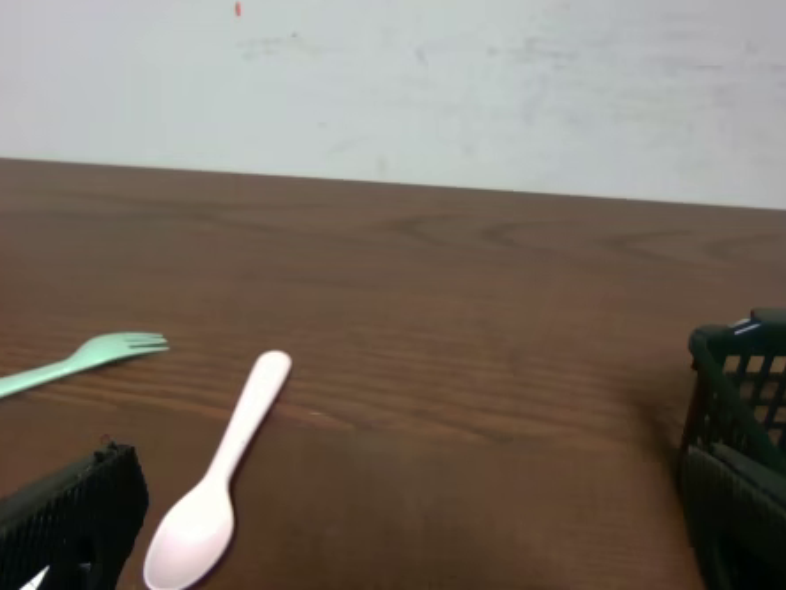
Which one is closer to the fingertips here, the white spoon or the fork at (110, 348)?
white spoon

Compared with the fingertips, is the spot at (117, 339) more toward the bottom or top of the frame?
top

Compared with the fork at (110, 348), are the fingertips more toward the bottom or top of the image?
bottom

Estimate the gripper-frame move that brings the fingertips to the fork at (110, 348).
left by 18.6 cm / down by 13.1 cm / forward by 23.4 cm

